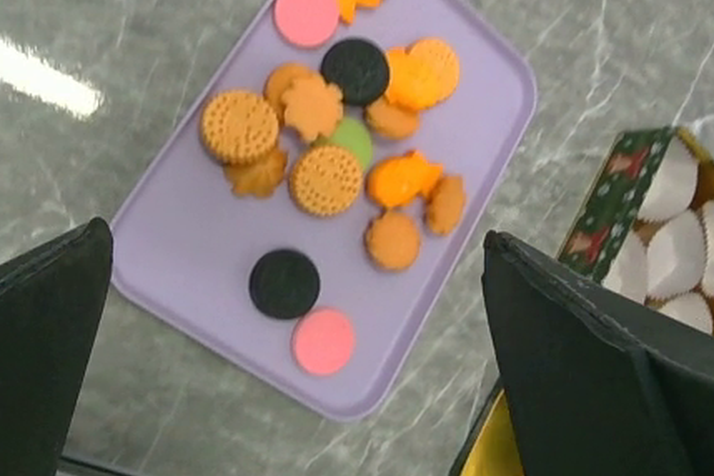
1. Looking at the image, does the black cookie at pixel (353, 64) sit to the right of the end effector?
yes
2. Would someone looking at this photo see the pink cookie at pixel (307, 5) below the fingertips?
no
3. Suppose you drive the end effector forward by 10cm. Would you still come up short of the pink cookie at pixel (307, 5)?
yes
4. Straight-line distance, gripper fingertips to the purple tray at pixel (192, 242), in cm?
26.8cm
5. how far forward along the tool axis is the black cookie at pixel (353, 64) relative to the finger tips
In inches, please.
9.9in
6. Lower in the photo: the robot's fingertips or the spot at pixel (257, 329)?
the spot at pixel (257, 329)
